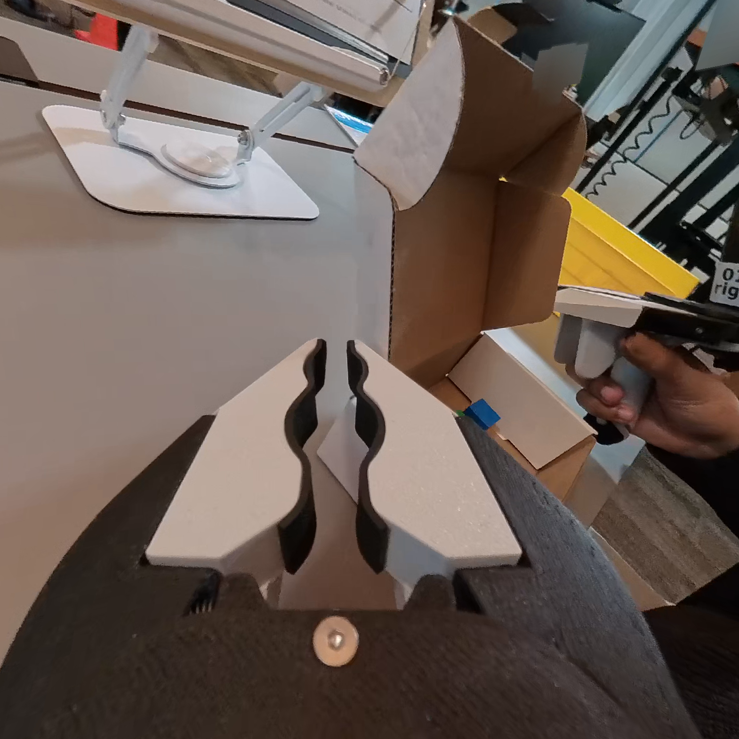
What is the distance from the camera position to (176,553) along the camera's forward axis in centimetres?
6.1

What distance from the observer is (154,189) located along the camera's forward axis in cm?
31.8

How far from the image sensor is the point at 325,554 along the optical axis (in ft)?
0.599

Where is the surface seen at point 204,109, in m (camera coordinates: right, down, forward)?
(-0.218, -0.336, 0.490)

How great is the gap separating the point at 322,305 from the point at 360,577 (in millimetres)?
212

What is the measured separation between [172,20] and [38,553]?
28.4 cm

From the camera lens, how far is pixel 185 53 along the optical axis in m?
3.009

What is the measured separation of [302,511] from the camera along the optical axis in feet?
0.230

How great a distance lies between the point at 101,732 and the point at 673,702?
6.9 cm

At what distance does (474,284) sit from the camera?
0.832ft

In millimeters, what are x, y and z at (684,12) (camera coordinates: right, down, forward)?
(3555, -4060, 4787)

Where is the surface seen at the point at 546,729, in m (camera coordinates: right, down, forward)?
(0.020, 0.041, 0.043)

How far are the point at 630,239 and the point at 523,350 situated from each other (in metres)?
0.355

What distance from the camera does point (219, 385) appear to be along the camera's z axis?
22.0 centimetres

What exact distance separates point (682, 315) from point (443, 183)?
180mm

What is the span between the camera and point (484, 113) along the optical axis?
0.171 metres

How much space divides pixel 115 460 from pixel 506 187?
26.2 centimetres

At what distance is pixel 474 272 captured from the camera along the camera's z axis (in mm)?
250
